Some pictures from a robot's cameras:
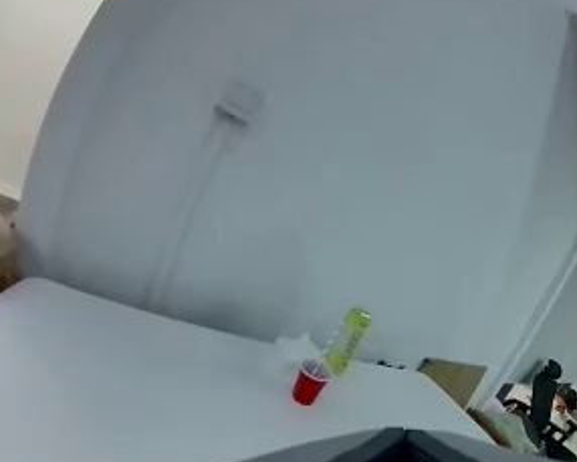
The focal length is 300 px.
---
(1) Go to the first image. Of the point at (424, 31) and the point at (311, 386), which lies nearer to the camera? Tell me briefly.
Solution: The point at (311, 386) is closer to the camera.
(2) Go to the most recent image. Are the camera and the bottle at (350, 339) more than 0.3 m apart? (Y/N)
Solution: Y.
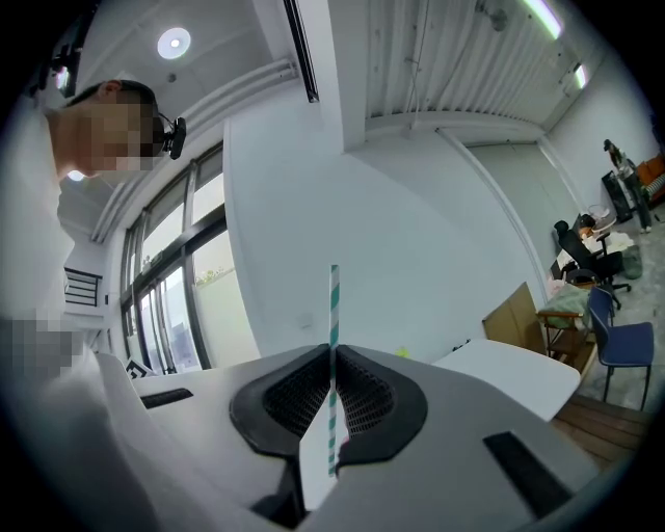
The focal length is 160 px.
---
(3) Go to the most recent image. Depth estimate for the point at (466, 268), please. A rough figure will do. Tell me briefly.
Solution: I'd say 0.87 m.
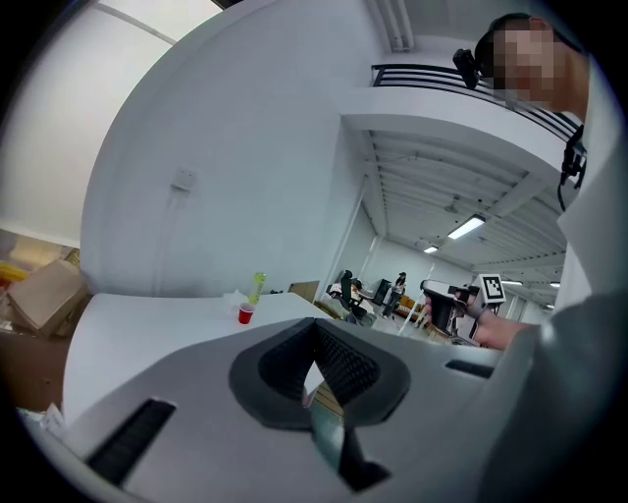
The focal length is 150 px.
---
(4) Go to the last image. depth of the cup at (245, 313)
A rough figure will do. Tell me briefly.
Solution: The camera is 0.56 m from the cup at (245, 313).
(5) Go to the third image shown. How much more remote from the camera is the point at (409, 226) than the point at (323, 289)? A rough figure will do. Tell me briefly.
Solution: 1.54 m farther.
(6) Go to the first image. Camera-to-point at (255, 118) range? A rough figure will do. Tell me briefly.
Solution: 0.74 m, roughly.
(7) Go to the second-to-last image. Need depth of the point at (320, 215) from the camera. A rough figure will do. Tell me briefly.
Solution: It's roughly 1.06 m from the lens.
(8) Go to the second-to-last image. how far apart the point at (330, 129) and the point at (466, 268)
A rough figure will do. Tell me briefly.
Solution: I get 1.57 m.
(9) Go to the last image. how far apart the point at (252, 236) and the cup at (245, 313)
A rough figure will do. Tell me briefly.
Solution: About 0.48 m, straight-line.
